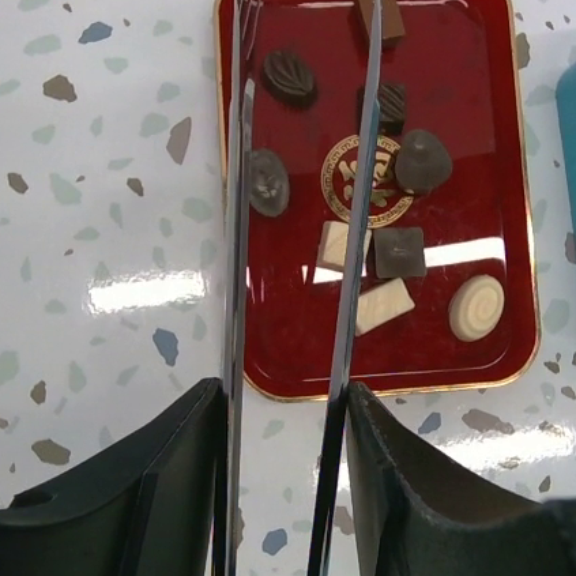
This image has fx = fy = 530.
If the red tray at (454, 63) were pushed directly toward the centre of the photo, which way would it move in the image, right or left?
left
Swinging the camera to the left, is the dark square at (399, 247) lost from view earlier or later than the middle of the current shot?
earlier
